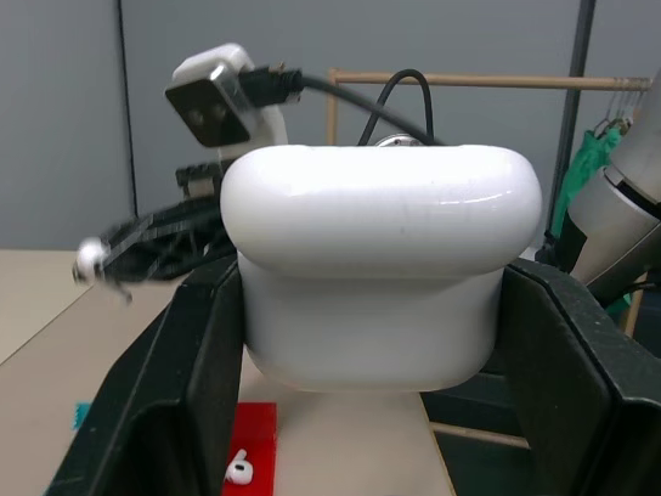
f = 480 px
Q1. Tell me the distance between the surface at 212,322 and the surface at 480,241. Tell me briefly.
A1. ~1.7 inches

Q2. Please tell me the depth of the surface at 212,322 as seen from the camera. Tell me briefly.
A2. I'd estimate 2.8 inches.

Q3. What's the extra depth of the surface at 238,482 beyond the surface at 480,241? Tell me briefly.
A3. Roughly 8.5 inches farther from the camera.

